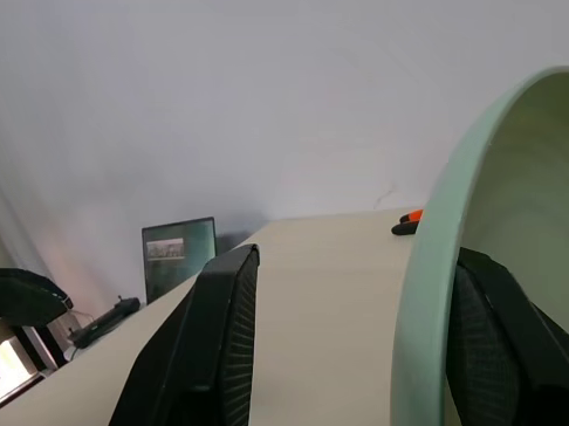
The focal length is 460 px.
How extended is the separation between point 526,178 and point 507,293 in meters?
0.101

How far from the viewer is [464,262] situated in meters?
0.080

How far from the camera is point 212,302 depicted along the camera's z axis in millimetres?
73

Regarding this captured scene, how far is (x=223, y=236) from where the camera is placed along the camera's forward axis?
3.255ft

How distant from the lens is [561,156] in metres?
0.160

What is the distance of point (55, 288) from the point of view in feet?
0.686

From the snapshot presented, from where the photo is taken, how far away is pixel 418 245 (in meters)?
0.087

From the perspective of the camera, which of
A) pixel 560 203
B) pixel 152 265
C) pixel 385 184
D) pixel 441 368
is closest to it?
pixel 441 368

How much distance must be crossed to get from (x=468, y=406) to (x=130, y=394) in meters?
0.053

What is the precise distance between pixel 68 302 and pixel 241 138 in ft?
2.140

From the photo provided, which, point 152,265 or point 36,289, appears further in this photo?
point 152,265

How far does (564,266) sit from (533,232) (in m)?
0.023

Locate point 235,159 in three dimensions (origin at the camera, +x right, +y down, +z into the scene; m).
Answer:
(-0.090, -0.099, 0.868)

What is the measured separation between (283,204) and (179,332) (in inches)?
30.44

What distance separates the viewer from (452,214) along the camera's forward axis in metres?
0.083

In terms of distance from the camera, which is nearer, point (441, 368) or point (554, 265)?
point (441, 368)

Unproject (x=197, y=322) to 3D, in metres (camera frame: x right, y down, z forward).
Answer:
(-0.013, 0.017, 0.070)

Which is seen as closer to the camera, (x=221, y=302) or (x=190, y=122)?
(x=221, y=302)

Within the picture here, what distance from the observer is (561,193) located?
0.543ft

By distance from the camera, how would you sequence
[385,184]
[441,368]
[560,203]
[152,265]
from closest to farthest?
[441,368] < [560,203] < [385,184] < [152,265]

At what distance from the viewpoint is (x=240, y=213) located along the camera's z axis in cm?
92.7

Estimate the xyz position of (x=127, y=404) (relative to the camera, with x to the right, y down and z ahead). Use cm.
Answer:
(-2.2, 2.6, 6.3)

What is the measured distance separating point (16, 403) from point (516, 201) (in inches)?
26.12
